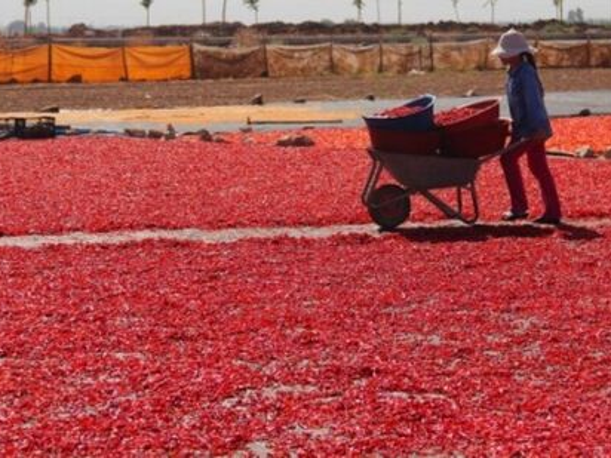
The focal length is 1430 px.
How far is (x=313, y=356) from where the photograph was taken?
26.4ft

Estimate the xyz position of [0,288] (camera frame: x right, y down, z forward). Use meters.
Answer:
(-2.17, 0.42, 10.21)

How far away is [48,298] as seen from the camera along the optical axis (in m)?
9.83

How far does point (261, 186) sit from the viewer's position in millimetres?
16148

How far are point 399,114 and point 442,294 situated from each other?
3.31 m

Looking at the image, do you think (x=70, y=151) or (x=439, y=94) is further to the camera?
(x=439, y=94)

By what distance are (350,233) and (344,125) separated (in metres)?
15.0

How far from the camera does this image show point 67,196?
15518mm

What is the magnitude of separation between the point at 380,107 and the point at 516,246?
2189cm

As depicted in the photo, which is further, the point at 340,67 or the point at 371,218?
the point at 340,67

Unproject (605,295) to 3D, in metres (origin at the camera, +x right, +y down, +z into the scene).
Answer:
(2.05, 0.46, 9.67)

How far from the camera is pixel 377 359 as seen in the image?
796 cm

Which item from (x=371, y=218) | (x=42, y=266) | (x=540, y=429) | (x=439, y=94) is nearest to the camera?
(x=540, y=429)

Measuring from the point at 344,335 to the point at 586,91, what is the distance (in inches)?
1274

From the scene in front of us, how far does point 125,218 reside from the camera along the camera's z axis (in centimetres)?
1372

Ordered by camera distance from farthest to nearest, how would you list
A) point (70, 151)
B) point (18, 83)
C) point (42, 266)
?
point (18, 83) > point (70, 151) > point (42, 266)

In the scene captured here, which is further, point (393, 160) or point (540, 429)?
point (393, 160)

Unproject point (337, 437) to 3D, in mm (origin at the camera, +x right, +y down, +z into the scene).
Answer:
(144, 946, 6448)

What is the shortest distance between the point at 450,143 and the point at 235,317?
422 centimetres

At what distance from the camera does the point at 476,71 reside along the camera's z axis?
55848mm

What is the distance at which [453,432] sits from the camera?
256 inches

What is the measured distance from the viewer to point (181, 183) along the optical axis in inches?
658

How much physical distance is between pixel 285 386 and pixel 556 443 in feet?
5.61
